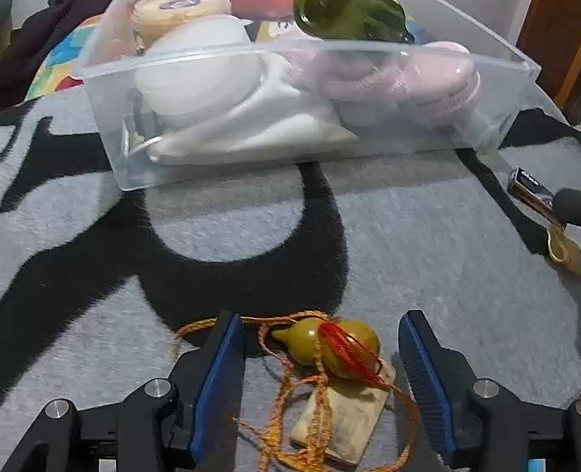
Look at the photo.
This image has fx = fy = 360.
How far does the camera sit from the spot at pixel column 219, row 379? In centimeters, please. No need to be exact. The spot at pixel column 219, row 379 sits about 9 centimeters away.
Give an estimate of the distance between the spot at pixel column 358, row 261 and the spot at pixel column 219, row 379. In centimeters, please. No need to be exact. I get 9 centimeters.
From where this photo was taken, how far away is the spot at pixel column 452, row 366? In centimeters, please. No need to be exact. It's about 8 centimeters away.
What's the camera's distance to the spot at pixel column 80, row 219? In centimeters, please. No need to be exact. Roughly 16 centimeters.
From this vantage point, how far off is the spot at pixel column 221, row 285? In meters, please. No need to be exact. It's roughly 0.15 meters from the lens.
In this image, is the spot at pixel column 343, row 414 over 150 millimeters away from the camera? no
